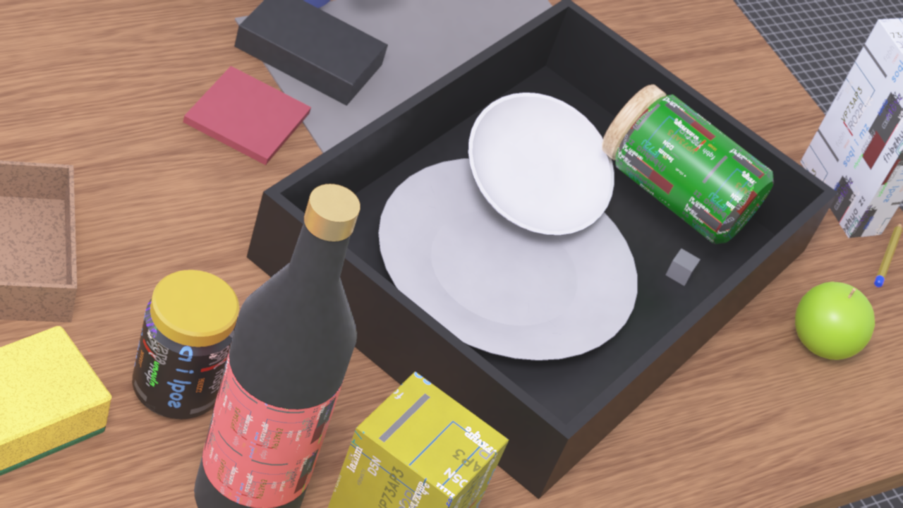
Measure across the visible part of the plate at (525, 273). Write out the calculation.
Real span: about 21.5 cm
Endpoints: (381, 216), (629, 315)
Span in pixels = sqrt((629 - 381)^2 + (315 - 216)^2) = 267 px
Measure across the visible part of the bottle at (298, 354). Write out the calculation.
Real span: about 7.4 cm
Endpoints: (233, 337), (347, 367)
Span in pixels = sqrt((347 - 233)^2 + (367 - 337)^2) = 118 px
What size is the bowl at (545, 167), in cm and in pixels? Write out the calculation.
Real span: about 13.0 cm
Endpoints: (486, 108), (596, 219)
Span in pixels = sqrt((596 - 486)^2 + (219 - 108)^2) = 156 px
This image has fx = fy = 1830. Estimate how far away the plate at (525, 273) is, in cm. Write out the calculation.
Depth = focal length * real span / span in pixels = 1830 * 21.5 / 267 = 147.4 cm
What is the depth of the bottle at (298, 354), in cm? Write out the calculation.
Depth = focal length * real span / span in pixels = 1830 * 7.4 / 118 = 114.8 cm
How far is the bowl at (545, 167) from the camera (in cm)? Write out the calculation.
Depth = focal length * real span / span in pixels = 1830 * 13.0 / 156 = 152.5 cm
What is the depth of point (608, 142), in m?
1.508
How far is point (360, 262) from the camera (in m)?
1.354
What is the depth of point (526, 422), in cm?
131.0
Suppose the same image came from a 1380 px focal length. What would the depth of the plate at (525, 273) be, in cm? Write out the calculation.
Depth = focal length * real span / span in pixels = 1380 * 21.5 / 267 = 111.1 cm
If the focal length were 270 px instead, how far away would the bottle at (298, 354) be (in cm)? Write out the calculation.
Depth = focal length * real span / span in pixels = 270 * 7.4 / 118 = 16.9 cm
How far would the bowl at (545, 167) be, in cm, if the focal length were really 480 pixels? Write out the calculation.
Depth = focal length * real span / span in pixels = 480 * 13.0 / 156 = 40.0 cm
